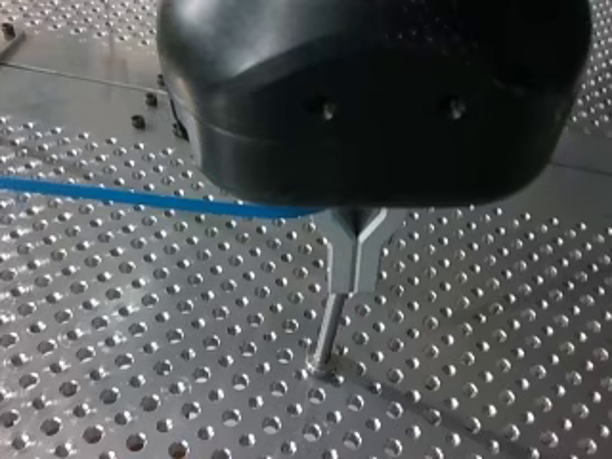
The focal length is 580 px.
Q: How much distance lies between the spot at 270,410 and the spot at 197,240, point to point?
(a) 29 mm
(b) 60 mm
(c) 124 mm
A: c
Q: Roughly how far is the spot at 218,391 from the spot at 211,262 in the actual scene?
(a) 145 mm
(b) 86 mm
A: b
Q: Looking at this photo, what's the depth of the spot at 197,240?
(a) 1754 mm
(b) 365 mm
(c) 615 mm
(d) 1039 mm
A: b
